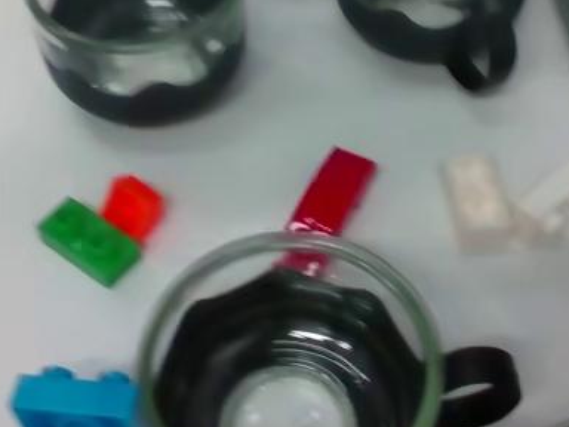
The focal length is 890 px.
**Question:** What's the z-distance of the spot at pixel 325,332 from the camera?
**Answer:** 262 millimeters or so.

**Question:** what is distance of the spot at pixel 439,144 to the camera
**Answer:** That's 317 millimeters.

**Question:** Tell me whether the spot at pixel 110,63 is closer to the camera than the spot at pixel 237,283. True or false?
**Answer:** False

**Question:** What distance is there between the spot at pixel 249,312 and the spot at pixel 110,63?
**Answer:** Approximately 99 millimeters.

**Question:** distance from camera to the spot at pixel 525,178?
**Answer:** About 308 millimeters from the camera.

**Question:** What's the length of the vector from the spot at pixel 137,184 to the spot at pixel 439,144?
**Answer:** About 107 millimeters.

**Question:** I'm wondering how far the spot at pixel 325,332 is from the spot at pixel 525,178.
**Answer:** approx 96 millimeters

